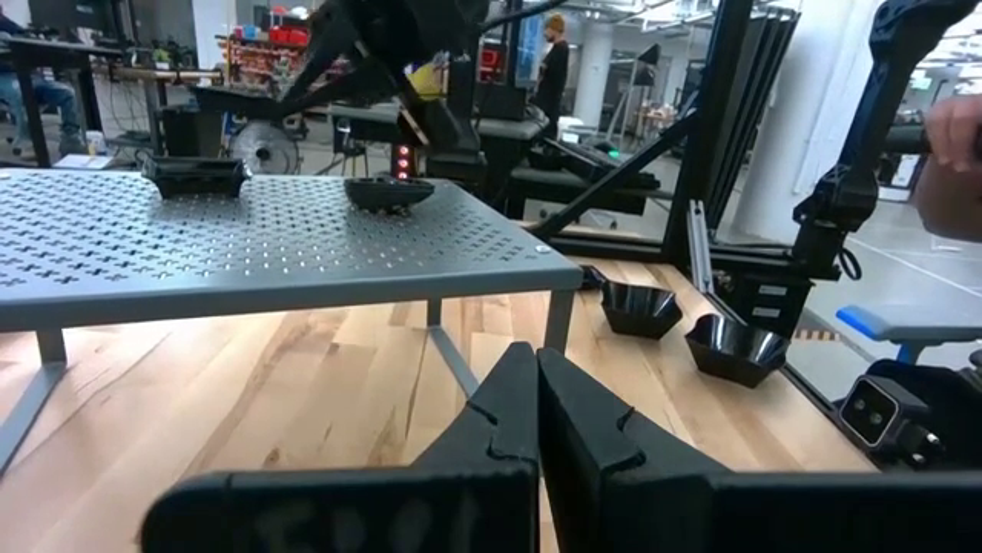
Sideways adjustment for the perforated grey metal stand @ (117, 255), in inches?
left by 7.1in
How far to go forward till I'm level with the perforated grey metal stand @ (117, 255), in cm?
about 11.5cm
